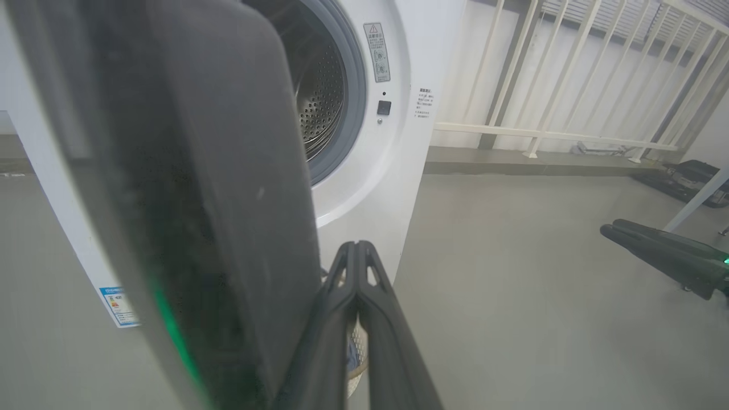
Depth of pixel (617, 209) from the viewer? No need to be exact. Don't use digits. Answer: Five feet.
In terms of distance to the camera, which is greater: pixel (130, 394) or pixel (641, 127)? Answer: Pixel (641, 127).
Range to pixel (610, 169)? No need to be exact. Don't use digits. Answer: Six feet.
